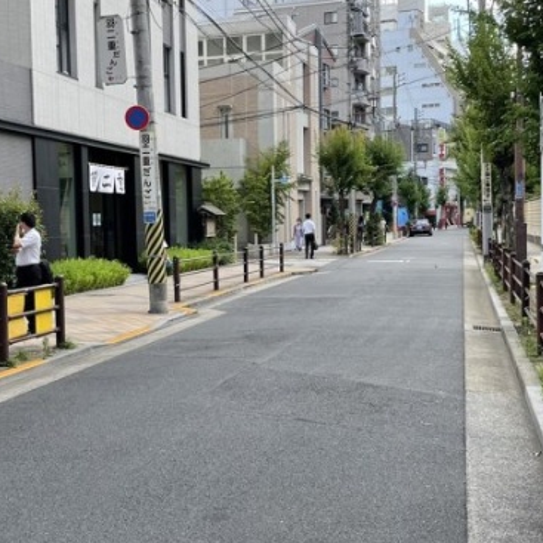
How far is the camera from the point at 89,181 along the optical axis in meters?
23.0

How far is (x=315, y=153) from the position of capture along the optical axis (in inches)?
1880

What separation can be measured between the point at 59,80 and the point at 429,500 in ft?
57.6

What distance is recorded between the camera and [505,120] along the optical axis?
55.4 feet

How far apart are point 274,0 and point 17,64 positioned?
2369 inches

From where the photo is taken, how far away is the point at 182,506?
5255mm

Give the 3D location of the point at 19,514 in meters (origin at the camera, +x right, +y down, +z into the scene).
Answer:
(-1.44, 1.39, 5.13)

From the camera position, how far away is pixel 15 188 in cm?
1773

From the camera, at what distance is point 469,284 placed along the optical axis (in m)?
22.9

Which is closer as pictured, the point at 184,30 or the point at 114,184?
the point at 114,184

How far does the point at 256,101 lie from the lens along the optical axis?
151ft

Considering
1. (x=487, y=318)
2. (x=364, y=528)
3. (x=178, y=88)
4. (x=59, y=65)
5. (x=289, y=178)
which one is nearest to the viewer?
(x=364, y=528)

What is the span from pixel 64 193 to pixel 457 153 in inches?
925

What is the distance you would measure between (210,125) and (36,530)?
43.6 meters

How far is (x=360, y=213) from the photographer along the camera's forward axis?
177 feet

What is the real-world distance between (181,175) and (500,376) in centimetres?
2237

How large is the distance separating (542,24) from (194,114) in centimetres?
2129

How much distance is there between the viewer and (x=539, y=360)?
32.9ft

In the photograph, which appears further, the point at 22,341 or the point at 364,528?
the point at 22,341

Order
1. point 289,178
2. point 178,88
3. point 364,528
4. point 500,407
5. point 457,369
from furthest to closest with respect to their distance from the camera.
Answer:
point 289,178 > point 178,88 > point 457,369 > point 500,407 > point 364,528

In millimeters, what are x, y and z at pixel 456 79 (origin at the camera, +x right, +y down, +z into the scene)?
(3997, -4162, 19665)

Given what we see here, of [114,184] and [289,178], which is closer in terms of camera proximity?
[114,184]

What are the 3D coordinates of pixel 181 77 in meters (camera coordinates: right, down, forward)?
(-3.05, -6.55, 30.44)
